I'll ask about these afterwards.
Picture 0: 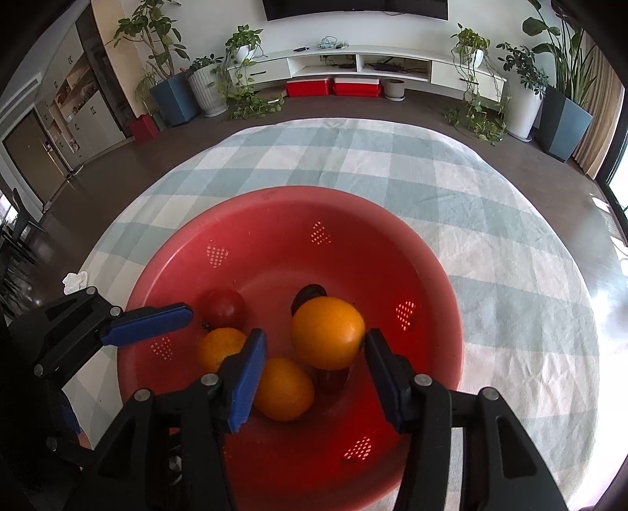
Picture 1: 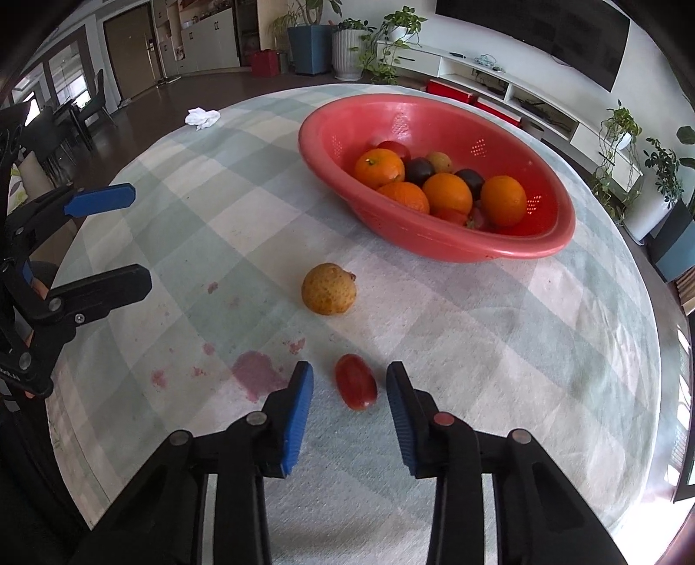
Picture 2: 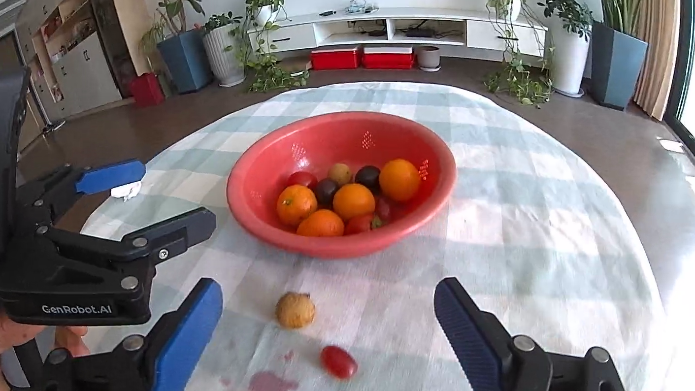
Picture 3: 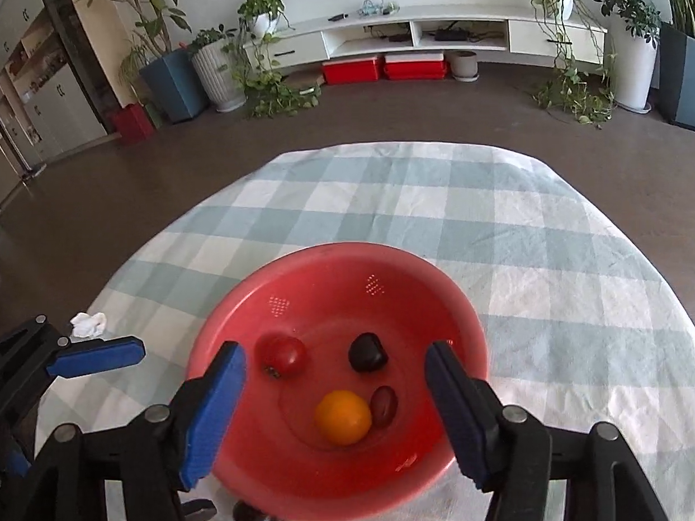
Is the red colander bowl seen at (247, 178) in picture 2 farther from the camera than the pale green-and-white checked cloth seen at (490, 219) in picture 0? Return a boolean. true
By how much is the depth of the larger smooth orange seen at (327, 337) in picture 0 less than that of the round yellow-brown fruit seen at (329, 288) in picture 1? 2.2 centimetres
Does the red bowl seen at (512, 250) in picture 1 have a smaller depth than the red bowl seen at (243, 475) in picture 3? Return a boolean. true
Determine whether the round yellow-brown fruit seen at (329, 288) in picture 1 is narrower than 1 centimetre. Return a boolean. false
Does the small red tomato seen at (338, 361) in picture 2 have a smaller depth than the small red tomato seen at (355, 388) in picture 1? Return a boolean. false
